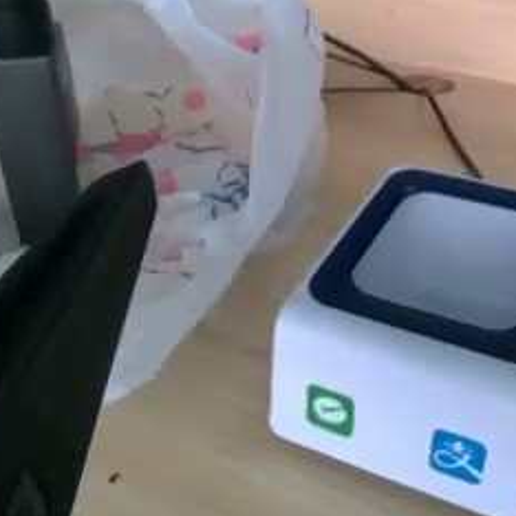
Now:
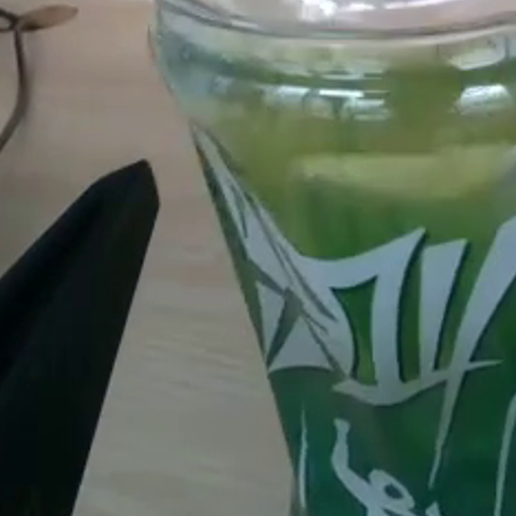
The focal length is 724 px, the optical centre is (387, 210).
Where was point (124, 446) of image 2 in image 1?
out of view
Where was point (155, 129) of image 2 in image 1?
out of view
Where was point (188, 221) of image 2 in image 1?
out of view
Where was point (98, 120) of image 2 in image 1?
out of view
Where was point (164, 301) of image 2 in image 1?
out of view
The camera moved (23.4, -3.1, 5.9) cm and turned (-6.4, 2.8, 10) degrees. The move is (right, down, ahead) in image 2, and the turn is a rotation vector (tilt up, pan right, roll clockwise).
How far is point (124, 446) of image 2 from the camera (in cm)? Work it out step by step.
Same point in image 1: out of view, so can't triangulate
Estimated depth: about 22.7 cm
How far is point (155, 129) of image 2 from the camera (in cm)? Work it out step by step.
Same point in image 1: out of view, so can't triangulate
Estimated depth: about 38.8 cm
